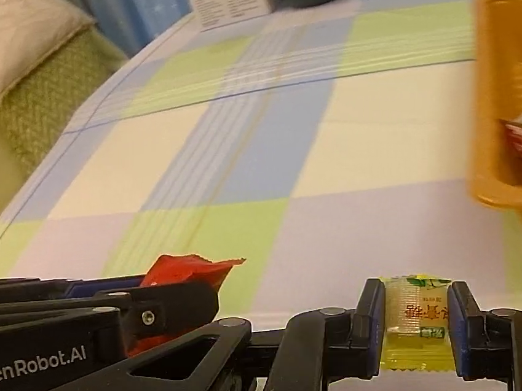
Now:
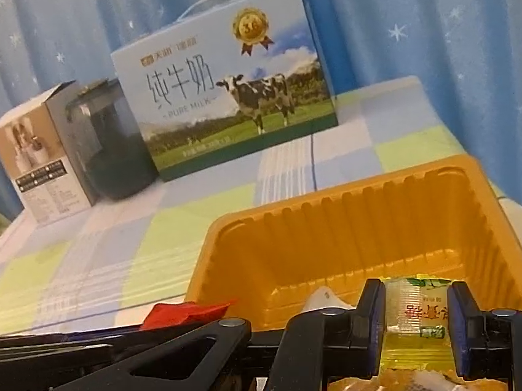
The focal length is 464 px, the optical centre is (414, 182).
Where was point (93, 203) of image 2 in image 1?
[273, 10]
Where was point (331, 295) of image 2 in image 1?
out of view
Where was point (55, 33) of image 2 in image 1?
out of view
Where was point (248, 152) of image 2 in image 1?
out of view
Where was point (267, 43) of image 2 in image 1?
out of view
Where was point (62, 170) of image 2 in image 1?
out of view
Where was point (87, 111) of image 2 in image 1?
out of view
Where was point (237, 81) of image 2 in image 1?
out of view
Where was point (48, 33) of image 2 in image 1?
out of view
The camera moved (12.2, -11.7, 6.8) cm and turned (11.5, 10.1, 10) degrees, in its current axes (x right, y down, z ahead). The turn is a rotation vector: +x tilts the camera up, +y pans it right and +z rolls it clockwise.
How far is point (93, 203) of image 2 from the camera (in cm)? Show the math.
Match in image 1: (273, 10)
Lens distortion: too large to triangulate
Depth ≈ 59.2 cm
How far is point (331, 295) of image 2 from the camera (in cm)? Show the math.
Match in image 1: out of view, so can't triangulate
Depth ≈ 31.6 cm
